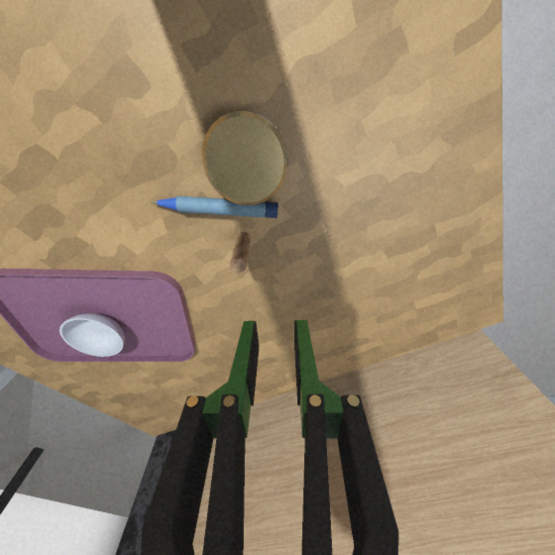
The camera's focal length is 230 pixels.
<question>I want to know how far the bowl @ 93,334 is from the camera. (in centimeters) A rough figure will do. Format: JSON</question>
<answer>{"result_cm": 40}</answer>
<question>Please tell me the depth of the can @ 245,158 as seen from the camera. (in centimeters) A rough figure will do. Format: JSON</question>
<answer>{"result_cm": 23}</answer>
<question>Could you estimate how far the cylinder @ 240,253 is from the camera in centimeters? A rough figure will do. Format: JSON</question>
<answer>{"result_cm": 26}</answer>
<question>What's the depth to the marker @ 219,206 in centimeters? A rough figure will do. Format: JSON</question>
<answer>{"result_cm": 27}</answer>
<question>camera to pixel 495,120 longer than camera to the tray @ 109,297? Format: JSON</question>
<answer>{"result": false}</answer>
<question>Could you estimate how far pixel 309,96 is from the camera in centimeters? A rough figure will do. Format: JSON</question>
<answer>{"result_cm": 23}</answer>
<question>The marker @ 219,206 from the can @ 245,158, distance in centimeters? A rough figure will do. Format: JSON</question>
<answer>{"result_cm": 7}</answer>
